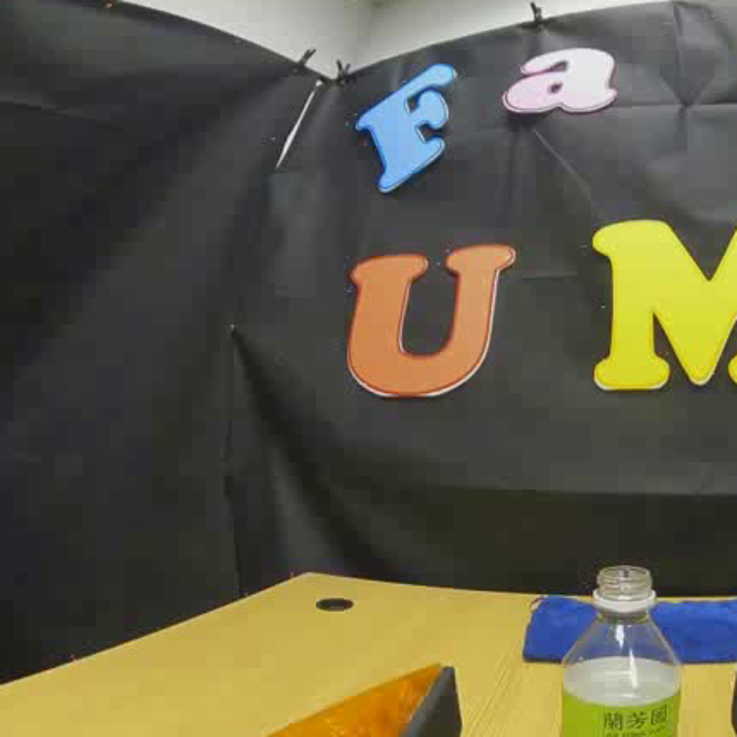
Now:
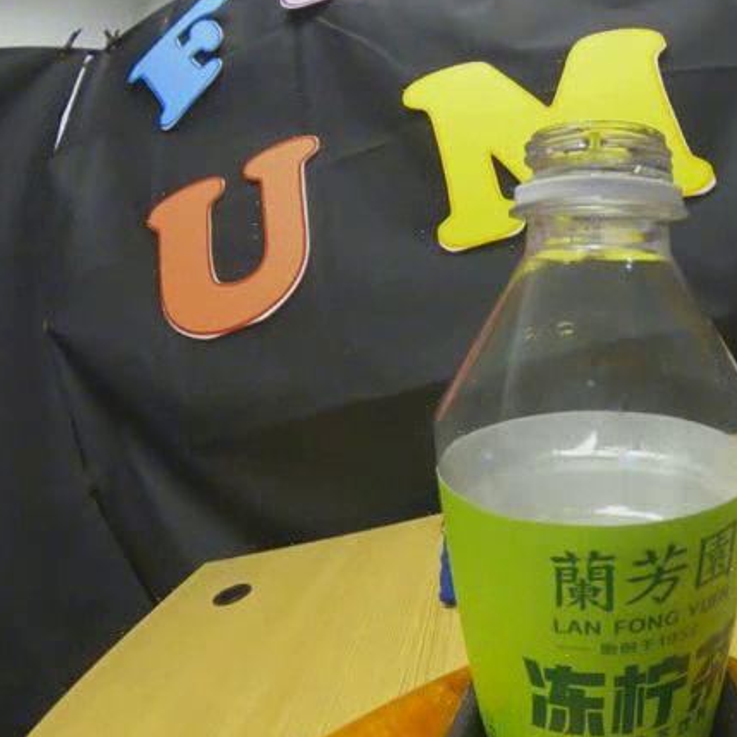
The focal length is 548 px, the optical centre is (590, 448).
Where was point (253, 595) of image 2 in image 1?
[353, 610]
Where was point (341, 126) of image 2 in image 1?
[534, 245]
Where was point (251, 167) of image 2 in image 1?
[453, 259]
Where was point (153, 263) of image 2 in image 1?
[348, 312]
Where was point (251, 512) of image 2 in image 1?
[364, 542]
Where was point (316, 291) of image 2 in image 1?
[485, 386]
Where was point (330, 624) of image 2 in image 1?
[419, 652]
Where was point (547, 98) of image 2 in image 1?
[709, 273]
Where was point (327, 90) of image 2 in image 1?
[528, 203]
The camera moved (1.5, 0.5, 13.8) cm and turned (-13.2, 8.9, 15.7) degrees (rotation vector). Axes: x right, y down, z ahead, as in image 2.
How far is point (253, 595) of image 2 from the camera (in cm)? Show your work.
In image 1: (353, 610)
Lens distortion: too large to triangulate
Depth by eye ~ 50.4 cm
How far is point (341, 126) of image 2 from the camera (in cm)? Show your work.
In image 1: (534, 245)
Lens distortion: too large to triangulate
Depth by eye ~ 54.2 cm
